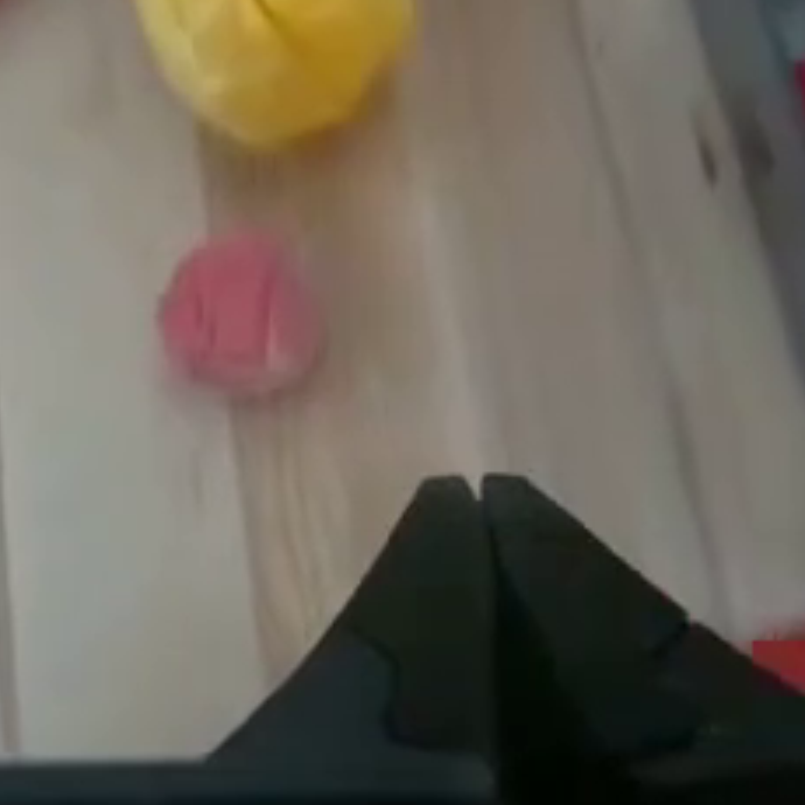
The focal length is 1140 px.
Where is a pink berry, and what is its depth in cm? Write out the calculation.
Position in the image: (239, 316)
Edge pixels: (194, 250), (279, 391)
Size in the image = √((279 − 194)² + (391 − 250)²) = 165 px
Real size ≈ 2.8 cm
Depth = focal length × real size ÷ size in the image = 1140 × 2.8 ÷ 165 = 19.3 cm
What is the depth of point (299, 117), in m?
0.196
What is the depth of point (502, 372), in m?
0.203
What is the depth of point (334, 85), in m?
0.193
